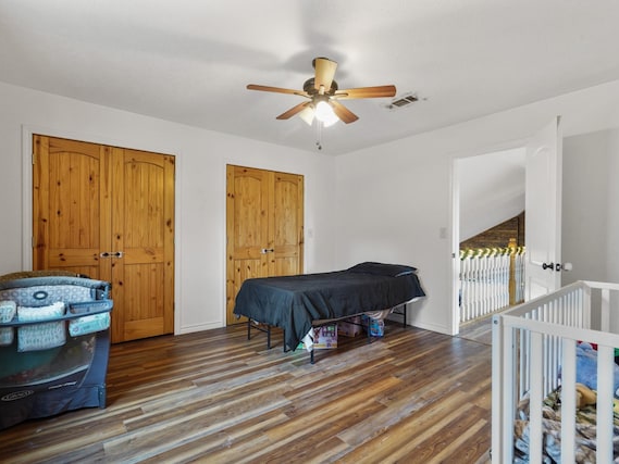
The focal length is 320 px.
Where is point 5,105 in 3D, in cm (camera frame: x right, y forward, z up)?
(-251, 265, 105)

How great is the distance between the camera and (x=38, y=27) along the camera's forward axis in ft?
6.26

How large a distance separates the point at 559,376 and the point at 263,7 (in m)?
2.60

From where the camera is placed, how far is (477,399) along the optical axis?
86.7 inches

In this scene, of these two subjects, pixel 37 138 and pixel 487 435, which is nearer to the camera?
pixel 487 435

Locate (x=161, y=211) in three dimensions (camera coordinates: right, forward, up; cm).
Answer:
(-160, 347, 23)

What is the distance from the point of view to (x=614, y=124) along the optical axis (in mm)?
2494

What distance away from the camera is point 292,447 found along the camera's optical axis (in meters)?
1.71

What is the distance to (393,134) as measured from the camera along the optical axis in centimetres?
388

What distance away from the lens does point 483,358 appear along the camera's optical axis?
9.63 ft

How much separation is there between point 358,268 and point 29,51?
11.9 ft

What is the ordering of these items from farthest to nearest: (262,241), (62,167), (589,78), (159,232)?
(262,241) > (159,232) > (62,167) > (589,78)

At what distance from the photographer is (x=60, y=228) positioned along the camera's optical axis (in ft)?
9.58

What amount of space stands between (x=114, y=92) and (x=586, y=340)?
3.52 metres

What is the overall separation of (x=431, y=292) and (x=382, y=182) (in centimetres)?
158

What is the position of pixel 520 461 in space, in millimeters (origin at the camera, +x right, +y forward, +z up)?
(833, 1252, -904)

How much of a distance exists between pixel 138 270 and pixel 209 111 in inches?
70.4

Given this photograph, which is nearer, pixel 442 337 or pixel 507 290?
pixel 442 337

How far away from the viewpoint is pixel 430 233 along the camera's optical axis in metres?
3.78

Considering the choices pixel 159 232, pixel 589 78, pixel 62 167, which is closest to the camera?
pixel 589 78

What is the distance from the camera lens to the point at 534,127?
2939 mm

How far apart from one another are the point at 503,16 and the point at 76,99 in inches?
136

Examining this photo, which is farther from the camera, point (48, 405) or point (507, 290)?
point (507, 290)
